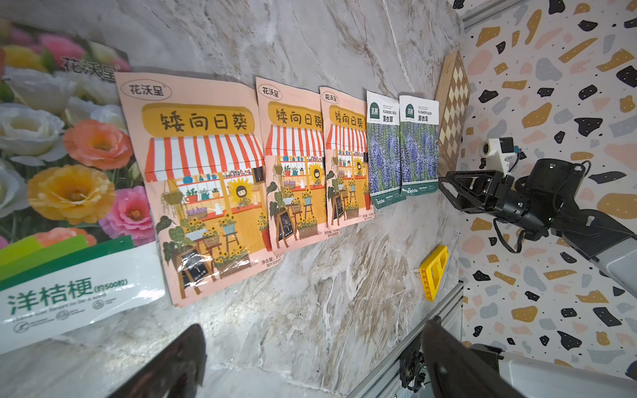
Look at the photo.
### By how much should the gripper move forward to bring its tips level with the glossy flower packet at (76, 220)?
[A] 2.5 inches [B] 4.6 inches
[A]

### In the left-right direction, how far is the glossy flower packet at (76, 220) from the fingers?
[A] 6.1 inches to the left [B] 6.1 inches to the right
[A]

